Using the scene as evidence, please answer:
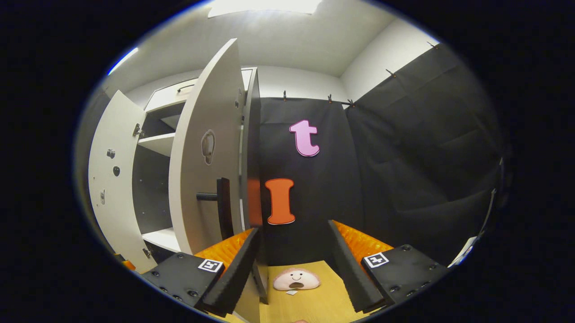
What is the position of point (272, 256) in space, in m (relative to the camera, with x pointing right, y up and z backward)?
(-0.093, -0.611, -0.681)

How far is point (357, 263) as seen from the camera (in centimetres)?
6.3

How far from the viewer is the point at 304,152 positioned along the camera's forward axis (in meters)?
0.772

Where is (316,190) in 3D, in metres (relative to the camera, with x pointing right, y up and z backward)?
(0.148, -0.156, -0.739)

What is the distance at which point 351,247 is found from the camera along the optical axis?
0.084m

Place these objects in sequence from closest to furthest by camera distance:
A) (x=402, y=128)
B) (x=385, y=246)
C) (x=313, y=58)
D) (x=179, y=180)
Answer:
1. (x=385, y=246)
2. (x=179, y=180)
3. (x=402, y=128)
4. (x=313, y=58)

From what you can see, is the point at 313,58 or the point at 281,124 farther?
the point at 313,58

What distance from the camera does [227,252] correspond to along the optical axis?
0.085 meters

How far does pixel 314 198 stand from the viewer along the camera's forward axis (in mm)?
732

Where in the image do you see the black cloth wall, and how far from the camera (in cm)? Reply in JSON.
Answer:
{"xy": [404, 170], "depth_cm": 54.6}

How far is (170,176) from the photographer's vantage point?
0.096 metres

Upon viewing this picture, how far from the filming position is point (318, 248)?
2.278ft

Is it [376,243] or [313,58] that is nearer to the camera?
[376,243]

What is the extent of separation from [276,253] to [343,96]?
163.8 cm

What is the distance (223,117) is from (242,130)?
0.137 m

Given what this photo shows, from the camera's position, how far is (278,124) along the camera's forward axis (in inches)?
31.22

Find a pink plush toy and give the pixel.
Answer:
(297, 279)

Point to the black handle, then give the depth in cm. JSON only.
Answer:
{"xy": [221, 207], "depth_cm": 12.1}

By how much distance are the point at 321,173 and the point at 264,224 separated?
0.437 metres

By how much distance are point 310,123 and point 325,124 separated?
3.61 inches
